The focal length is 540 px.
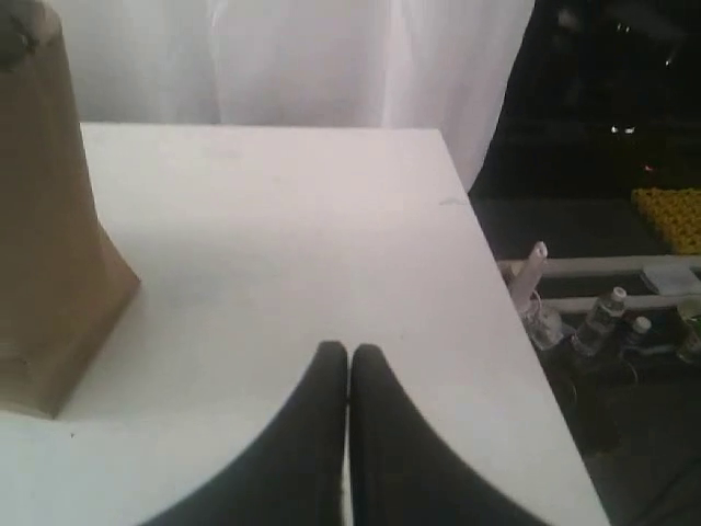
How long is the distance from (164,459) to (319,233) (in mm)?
281

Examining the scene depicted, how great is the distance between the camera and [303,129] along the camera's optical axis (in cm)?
76.5

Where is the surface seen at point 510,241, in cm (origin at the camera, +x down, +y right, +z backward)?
(0.8, 51.0, -171.2)

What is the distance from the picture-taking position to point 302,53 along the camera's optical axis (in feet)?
2.48

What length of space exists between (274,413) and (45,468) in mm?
170

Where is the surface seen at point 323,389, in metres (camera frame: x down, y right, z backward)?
(0.026, -0.005, -0.093)

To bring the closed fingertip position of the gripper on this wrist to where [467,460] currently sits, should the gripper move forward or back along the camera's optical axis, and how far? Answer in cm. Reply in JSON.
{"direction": "forward", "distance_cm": 30.2}

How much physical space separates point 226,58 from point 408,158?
28.6 centimetres

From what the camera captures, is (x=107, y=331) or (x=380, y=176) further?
(x=380, y=176)

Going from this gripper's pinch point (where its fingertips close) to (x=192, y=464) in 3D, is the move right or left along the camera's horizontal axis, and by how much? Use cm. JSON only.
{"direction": "left", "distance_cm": 11.8}

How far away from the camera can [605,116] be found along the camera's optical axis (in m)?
2.29

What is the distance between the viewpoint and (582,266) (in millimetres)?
1593

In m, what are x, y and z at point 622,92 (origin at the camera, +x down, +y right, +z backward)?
(-0.599, 1.115, -2.228)

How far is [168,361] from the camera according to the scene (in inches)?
18.67

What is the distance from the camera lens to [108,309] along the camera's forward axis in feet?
1.52

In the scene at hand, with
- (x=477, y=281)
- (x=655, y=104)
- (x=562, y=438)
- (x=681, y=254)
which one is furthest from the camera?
(x=655, y=104)

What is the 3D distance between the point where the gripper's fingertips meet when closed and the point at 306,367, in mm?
368

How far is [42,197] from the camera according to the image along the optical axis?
330 millimetres

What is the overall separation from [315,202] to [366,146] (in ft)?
0.47

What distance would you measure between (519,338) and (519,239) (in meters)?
1.27

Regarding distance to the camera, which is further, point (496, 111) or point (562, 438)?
point (496, 111)

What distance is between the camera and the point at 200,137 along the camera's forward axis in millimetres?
735

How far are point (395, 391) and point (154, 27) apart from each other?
732mm

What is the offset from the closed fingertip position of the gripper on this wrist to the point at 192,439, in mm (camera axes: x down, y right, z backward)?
(124, -122, -303)

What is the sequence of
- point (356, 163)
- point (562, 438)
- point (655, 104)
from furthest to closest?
point (655, 104), point (356, 163), point (562, 438)

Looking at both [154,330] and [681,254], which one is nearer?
[154,330]

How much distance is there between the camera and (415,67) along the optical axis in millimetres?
784
